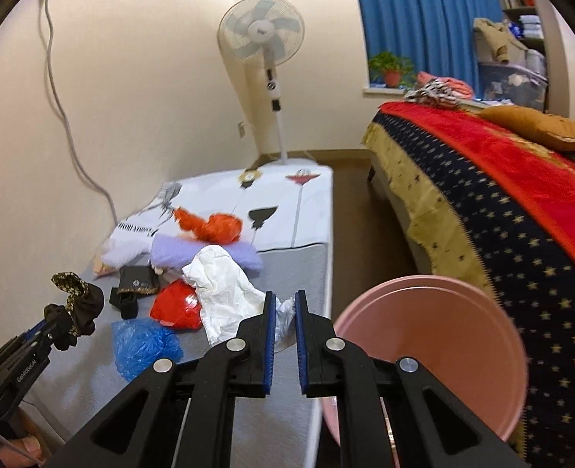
**Can you measure the blue plastic bag at (x=145, y=344) to the pink bucket at (x=432, y=336)? (in inches)**
15.2 in

**How far do you reckon the black box at (x=137, y=284) is from the lilac foam sheet at (x=176, y=251)? (in inches)**
4.2 in

**At what distance from the camera does the pink bucket at (x=432, y=336) appear? (in inches)**
11.3 in

**Can you tell if the lilac foam sheet at (x=176, y=251) is more than 6 in away from the camera? Yes or no?**
Yes

**Need depth of the red bag at (x=178, y=303) from the camera. (in inches)**
9.9 in

**The black box at (x=137, y=284) vs the point at (x=244, y=445): how much deeper into the scene is the first? (in inches)**
6.4 in

